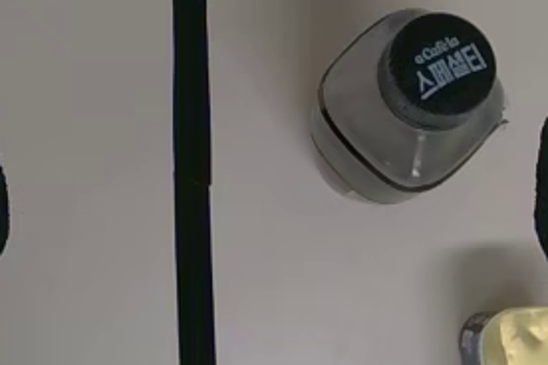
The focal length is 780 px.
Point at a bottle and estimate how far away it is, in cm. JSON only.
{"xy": [411, 98], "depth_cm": 26.9}
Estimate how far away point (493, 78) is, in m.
0.27
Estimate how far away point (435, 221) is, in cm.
42.4
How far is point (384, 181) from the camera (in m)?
0.31
